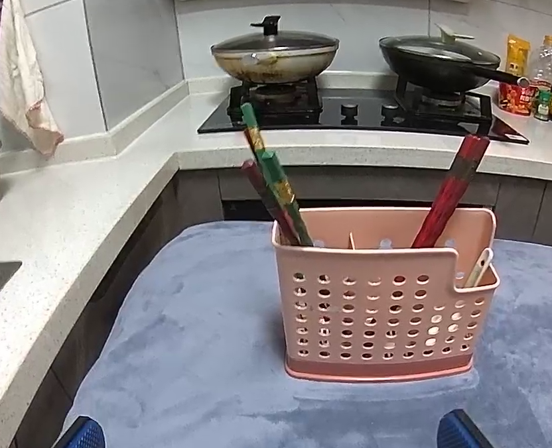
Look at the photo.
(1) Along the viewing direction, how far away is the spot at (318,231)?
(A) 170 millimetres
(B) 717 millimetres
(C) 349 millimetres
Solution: (C) 349 millimetres
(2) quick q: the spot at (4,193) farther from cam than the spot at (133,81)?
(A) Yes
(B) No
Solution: (B) No
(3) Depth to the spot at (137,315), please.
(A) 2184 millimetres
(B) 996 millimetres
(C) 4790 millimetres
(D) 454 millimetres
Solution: (D) 454 millimetres
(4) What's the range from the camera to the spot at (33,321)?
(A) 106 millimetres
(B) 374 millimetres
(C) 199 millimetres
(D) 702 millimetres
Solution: (B) 374 millimetres
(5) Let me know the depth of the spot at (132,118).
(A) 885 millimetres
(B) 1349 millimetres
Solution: (A) 885 millimetres
